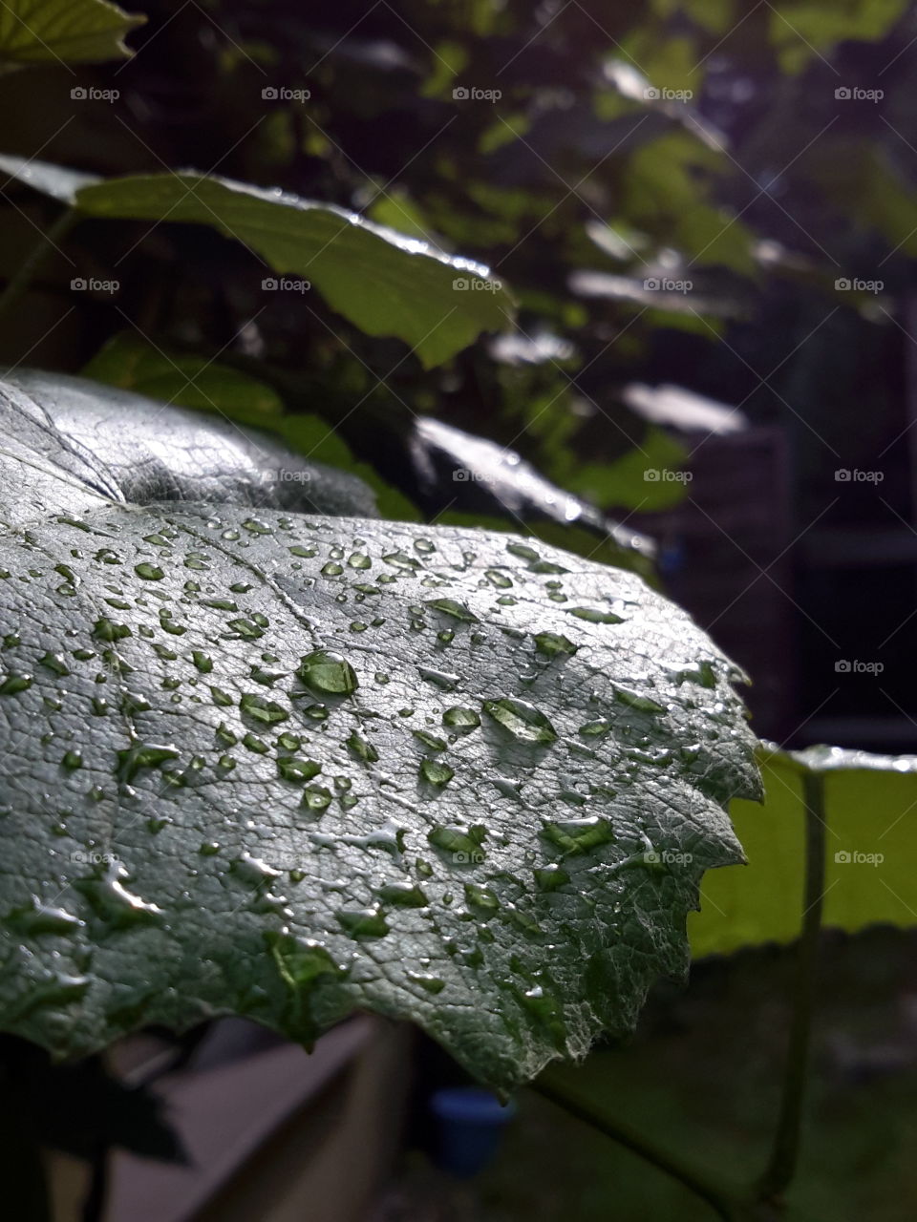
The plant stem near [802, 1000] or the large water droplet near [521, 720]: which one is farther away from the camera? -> plant stem
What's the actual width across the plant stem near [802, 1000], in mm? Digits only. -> 3
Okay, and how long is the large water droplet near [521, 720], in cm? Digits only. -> 1.1
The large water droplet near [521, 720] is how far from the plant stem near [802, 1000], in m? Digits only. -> 0.103
